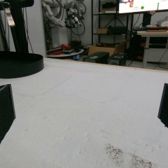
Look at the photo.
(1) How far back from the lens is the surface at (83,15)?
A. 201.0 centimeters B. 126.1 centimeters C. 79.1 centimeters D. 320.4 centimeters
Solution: D. 320.4 centimeters
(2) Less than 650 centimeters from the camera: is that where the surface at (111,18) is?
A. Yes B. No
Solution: A. Yes
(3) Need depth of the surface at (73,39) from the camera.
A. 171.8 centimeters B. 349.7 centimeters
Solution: B. 349.7 centimeters
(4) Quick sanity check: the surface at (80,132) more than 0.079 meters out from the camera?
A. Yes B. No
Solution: A. Yes
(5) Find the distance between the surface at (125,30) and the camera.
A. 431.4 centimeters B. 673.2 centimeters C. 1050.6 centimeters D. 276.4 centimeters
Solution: D. 276.4 centimeters
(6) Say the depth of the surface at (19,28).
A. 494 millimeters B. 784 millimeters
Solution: A. 494 millimeters
